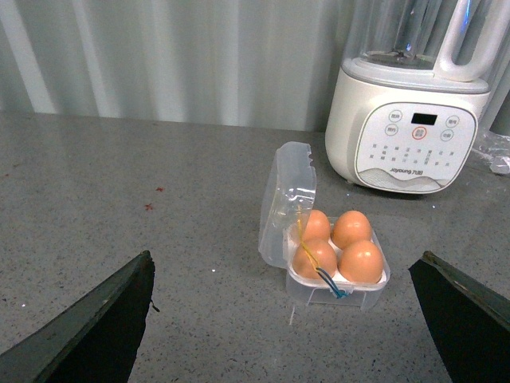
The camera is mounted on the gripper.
(1) Determine how far the end effector tips are from the box at pixel (289,195).
Solution: 15.1 cm.
(2) Determine how far the end effector tips are from the appliance at pixel (411,92).
Solution: 39.1 cm.
